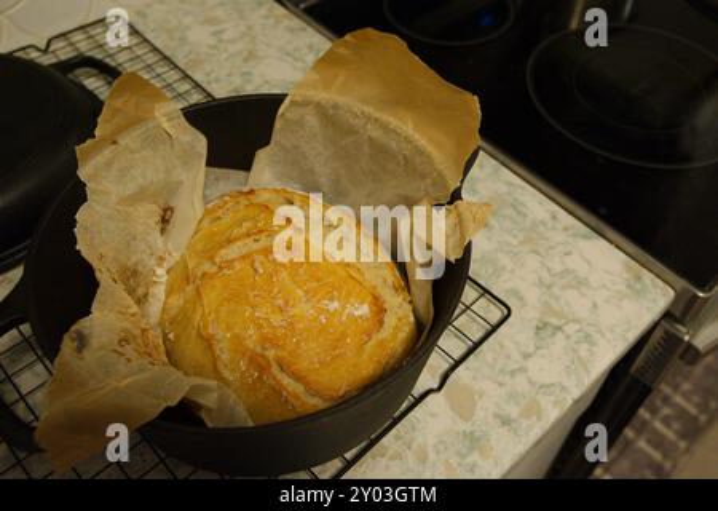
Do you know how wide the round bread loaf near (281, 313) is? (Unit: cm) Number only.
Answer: 17.0
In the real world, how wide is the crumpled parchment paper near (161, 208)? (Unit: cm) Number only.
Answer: 28.3
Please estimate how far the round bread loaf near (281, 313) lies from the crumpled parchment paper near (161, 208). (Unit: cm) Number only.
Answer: 13.7
